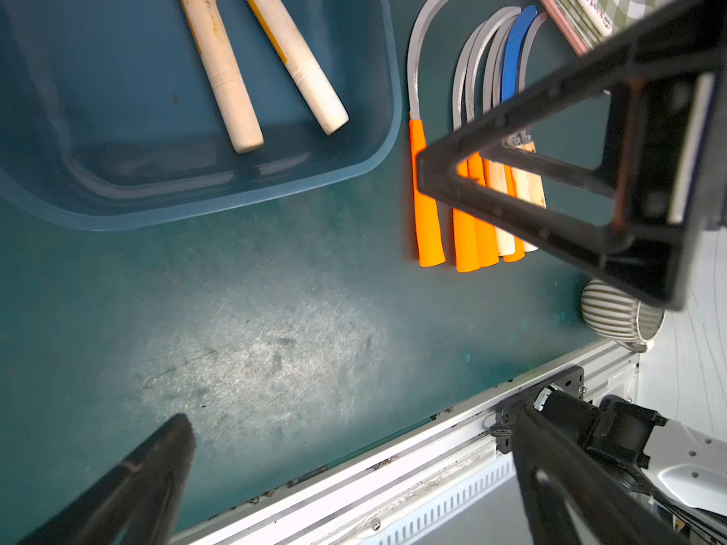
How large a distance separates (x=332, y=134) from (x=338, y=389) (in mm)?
235

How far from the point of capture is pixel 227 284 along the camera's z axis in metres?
0.252

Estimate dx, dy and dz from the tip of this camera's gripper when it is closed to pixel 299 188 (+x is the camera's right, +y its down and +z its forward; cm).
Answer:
(-3.7, -10.1, 10.5)

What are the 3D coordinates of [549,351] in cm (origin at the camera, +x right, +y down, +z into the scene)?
(28.9, 11.6, 50.2)

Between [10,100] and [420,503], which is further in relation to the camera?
[420,503]

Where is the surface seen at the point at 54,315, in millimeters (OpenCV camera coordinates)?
(-214, 28, 196)

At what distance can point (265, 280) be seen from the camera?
267 millimetres

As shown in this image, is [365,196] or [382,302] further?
[382,302]

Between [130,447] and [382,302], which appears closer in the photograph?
[130,447]

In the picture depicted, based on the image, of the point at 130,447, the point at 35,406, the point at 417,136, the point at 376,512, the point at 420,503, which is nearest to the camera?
the point at 35,406

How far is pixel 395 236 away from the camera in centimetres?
33.1

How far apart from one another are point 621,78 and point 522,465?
0.329 ft

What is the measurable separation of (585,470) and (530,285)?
0.427 meters

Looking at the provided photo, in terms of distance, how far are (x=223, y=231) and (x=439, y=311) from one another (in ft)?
0.841

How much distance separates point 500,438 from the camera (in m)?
0.450

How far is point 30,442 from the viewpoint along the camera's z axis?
19.8 cm

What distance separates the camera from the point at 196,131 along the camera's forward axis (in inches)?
8.81

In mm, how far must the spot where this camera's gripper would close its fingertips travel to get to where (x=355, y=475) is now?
289

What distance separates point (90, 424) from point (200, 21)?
0.283 metres

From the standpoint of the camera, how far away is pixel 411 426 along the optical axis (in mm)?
376

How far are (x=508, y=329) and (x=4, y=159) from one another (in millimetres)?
504

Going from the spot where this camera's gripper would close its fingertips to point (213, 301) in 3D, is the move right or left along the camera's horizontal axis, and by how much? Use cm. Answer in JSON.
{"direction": "left", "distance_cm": 12.0}

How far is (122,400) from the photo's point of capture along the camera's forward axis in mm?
223

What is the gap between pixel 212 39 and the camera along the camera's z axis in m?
0.202

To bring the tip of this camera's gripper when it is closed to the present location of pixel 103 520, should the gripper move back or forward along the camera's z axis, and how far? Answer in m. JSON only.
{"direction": "back", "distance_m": 0.040}

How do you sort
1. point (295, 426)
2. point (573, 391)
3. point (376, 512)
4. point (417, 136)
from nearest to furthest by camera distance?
point (295, 426) → point (417, 136) → point (376, 512) → point (573, 391)

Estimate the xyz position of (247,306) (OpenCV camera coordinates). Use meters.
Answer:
(-0.103, 0.028, 0.262)
